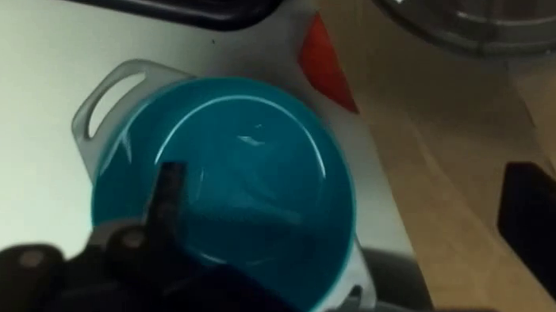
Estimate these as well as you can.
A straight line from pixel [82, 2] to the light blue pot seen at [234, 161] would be 4.6 inches long.
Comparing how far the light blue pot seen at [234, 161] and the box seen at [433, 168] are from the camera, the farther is the light blue pot.
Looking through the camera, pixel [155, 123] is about 10.5 inches away.
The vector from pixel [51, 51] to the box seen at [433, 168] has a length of 8.4 inches.
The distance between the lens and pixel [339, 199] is 10.5 inches.
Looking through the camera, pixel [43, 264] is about 4.1 inches away.
